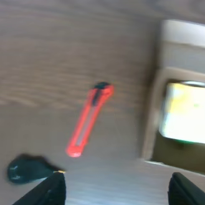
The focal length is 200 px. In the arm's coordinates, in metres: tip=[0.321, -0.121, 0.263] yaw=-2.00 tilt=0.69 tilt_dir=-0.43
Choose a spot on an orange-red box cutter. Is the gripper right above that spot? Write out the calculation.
Orange-red box cutter: at (90, 120)
Spot straight below the gripper: (113, 167)
Error right in the image ≈ -0.045 m
Error up in the image ≈ 0.084 m
Image right, in the arm's axes = (cos(yaw), sin(yaw)) = (cos(-2.00), sin(-2.00)) = (-0.416, -0.909)
Image up, in the arm's axes = (-sin(yaw), cos(yaw)) = (0.909, -0.416)
Move = error right × image right + error up × image up = -0.045 × (-0.416, -0.909) + 0.084 × (0.909, -0.416) = (0.095, 0.006) m
New position = tip + move = (0.321, -0.121) + (0.095, 0.006) = (0.416, -0.115) m
Length of the move = √(0.095² + 0.006²) = 0.095 m
Lined up (within 0.02 m)? 0.095 ≥ 0.02, so no
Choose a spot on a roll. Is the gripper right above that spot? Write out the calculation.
Roll: at (195, 118)
Spot straight below the gripper: (113, 167)
Error right in the image ≈ 0.110 m
Error up in the image ≈ 0.068 m
Image right, in the arm's axes = (cos(yaw), sin(yaw)) = (cos(-2.00), sin(-2.00)) = (-0.416, -0.909)
Image up, in the arm's axes = (-sin(yaw), cos(yaw)) = (0.909, -0.416)
Move = error right × image right + error up × image up = 0.110 × (-0.416, -0.909) + 0.068 × (0.909, -0.416) = (0.016, -0.128) m
New position = tip + move = (0.321, -0.121) + (0.016, -0.128) = (0.337, -0.249) m
Length of the move = √(0.016² + (-0.128)²) = 0.129 m
Lined up (within 0.02 m)? 0.129 ≥ 0.02, so no
